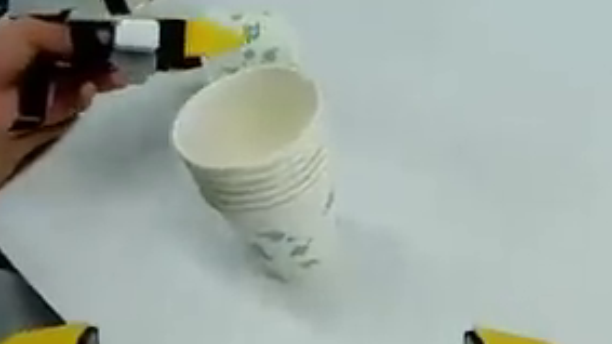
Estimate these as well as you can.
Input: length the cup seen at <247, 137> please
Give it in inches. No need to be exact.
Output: 5 inches
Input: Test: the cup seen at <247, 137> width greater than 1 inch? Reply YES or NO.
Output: YES
